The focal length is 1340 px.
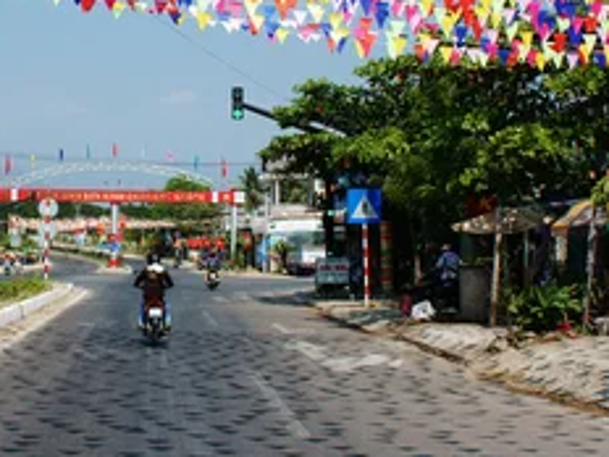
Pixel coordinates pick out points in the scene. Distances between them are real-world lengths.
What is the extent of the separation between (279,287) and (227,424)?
48993 millimetres

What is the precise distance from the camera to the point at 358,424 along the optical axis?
13.1 m

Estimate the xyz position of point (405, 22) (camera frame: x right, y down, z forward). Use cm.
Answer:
(130, -266, 1740)

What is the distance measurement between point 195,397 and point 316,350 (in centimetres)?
843

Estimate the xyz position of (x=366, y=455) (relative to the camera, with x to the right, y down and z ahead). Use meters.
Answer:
(0.47, 1.79, 10.92)

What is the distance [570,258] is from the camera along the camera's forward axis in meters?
33.4

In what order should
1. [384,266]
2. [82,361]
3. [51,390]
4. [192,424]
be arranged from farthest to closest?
[384,266] → [82,361] → [51,390] → [192,424]

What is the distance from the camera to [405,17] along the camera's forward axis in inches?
672

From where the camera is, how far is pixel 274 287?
61.4 meters

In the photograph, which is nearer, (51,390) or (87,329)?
(51,390)

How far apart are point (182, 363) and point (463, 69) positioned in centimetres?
829

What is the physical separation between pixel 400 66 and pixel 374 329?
6.11 meters

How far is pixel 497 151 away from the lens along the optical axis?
23647 mm

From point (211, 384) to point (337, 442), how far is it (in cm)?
500

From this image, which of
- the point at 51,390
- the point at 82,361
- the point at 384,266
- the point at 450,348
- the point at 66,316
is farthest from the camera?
the point at 384,266

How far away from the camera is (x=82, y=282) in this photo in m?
65.2

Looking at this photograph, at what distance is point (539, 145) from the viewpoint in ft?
76.1

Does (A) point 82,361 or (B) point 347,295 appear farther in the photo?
(B) point 347,295

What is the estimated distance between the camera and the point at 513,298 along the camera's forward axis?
79.7 ft

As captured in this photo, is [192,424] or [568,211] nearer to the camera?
[192,424]

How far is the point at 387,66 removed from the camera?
32150 mm

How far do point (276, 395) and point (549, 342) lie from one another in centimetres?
831

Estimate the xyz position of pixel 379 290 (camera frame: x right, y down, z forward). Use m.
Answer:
(2.65, 2.20, 49.43)
